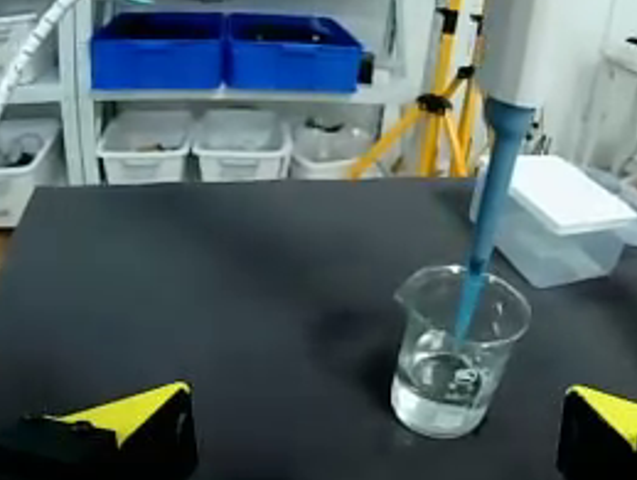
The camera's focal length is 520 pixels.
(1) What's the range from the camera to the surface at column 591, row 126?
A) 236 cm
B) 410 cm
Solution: A) 236 cm
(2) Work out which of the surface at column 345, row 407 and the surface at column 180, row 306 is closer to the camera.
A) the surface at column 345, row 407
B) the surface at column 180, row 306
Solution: A) the surface at column 345, row 407
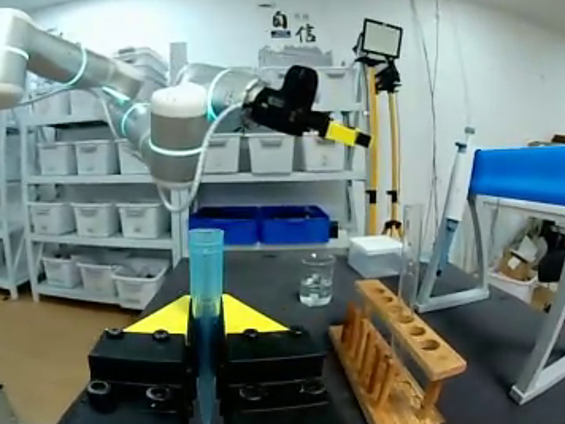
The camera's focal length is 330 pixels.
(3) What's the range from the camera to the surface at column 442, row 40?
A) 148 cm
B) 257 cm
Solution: B) 257 cm
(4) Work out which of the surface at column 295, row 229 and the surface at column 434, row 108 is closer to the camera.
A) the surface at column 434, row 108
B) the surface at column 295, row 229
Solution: B) the surface at column 295, row 229
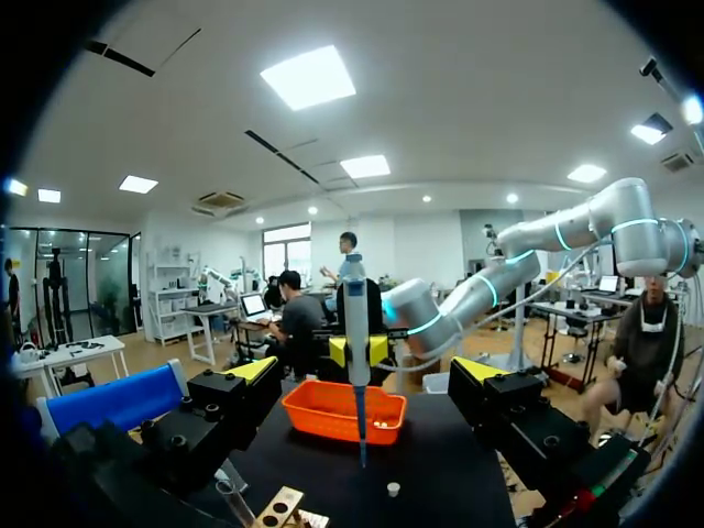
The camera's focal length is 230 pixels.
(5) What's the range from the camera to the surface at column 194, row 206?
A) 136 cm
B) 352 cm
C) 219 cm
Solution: B) 352 cm
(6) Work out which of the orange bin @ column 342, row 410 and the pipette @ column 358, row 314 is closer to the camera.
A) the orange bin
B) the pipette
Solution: B) the pipette
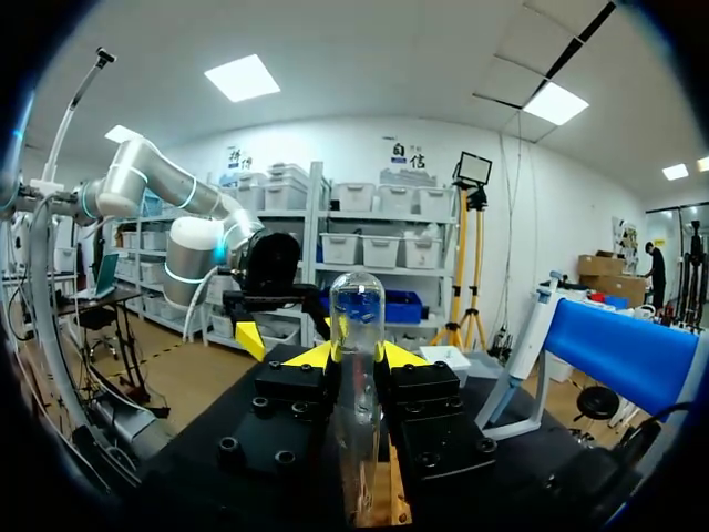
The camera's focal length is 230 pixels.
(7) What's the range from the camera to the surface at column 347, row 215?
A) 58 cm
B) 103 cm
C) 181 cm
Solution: C) 181 cm
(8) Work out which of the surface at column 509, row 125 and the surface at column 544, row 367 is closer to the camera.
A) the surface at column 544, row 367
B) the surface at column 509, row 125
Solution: A) the surface at column 544, row 367
